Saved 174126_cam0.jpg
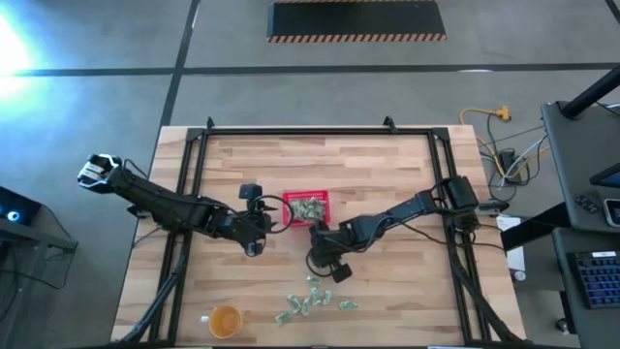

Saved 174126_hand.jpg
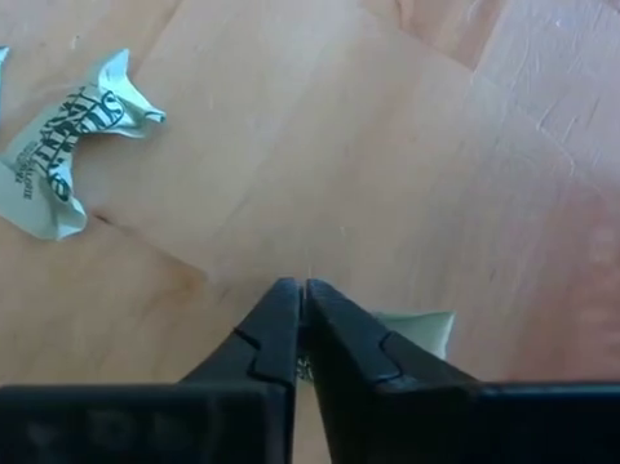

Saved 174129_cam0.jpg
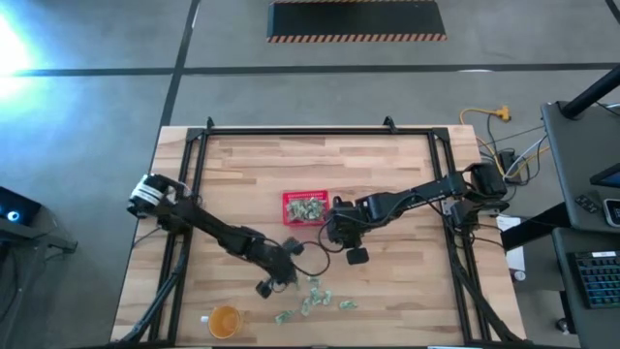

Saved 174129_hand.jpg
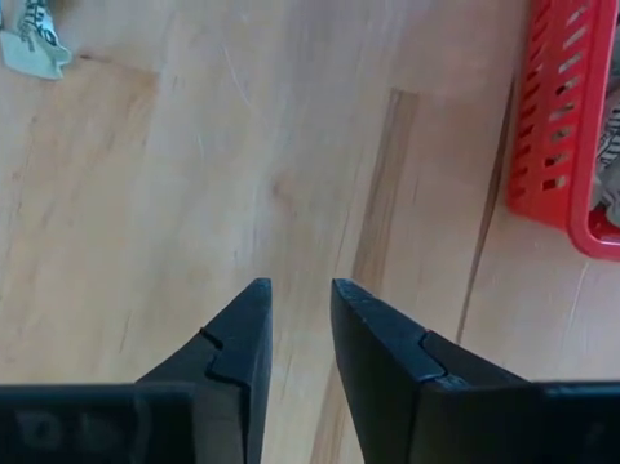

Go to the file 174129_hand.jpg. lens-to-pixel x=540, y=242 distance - 162mm
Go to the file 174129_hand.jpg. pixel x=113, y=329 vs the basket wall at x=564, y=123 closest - the basket wall at x=564, y=123
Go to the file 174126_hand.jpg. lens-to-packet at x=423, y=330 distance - 114mm
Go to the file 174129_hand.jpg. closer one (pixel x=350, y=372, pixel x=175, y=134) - pixel x=350, y=372
